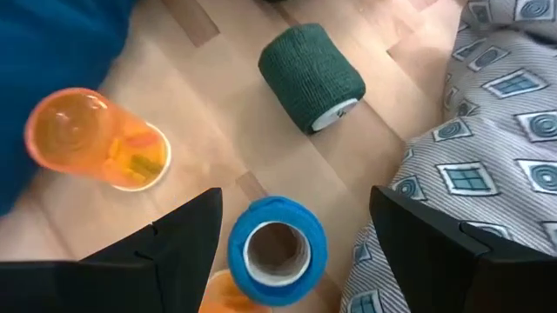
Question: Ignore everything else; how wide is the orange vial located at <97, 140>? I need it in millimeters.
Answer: 41 mm

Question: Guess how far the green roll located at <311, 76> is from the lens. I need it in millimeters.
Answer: 156 mm

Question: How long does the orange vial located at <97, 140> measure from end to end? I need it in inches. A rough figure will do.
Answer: 3 in

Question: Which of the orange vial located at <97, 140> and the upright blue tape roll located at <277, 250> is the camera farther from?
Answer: The upright blue tape roll

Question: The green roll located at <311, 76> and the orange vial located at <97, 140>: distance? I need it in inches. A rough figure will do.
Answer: 4 in

